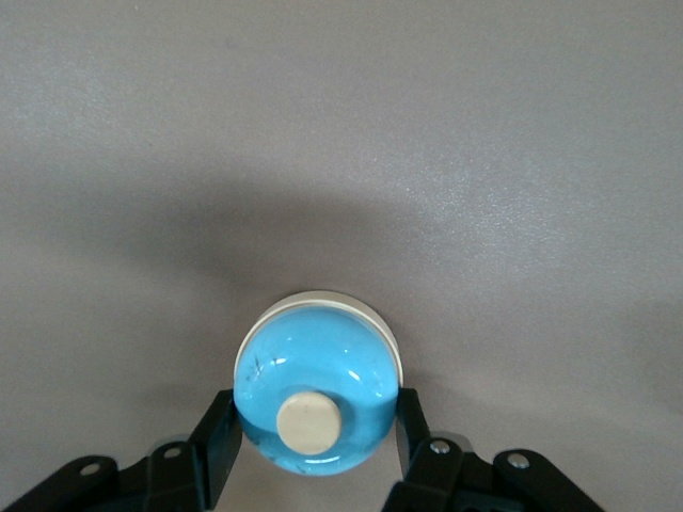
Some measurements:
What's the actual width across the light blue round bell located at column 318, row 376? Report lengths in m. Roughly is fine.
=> 0.05 m
